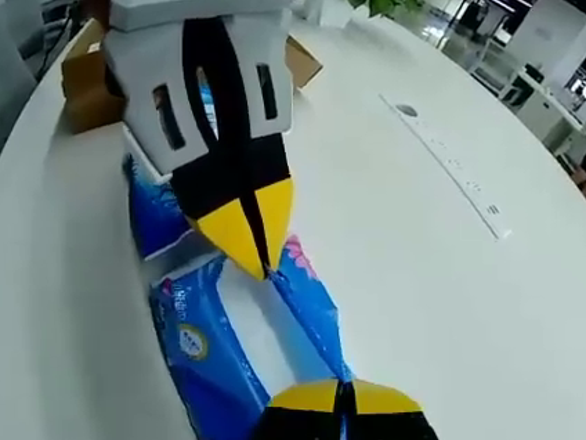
> what depth is point (447, 31) at
Report lengths in inches.
155.6
> Looking at this photo, what's the depth of point (418, 240)? Report lengths in inches.
10.2
> Please tell me the depth of point (582, 147) as seen from the camera. Report lengths in inches.
63.6
> If you stretched a string from point (447, 31) straight to point (426, 383), how long would it be? Report lengths in inches.
229.2
> For point (426, 383) and point (353, 256), which is farther from the camera?
point (353, 256)
> Give me the range from the camera to point (440, 166). Report lengths in inches.
13.8
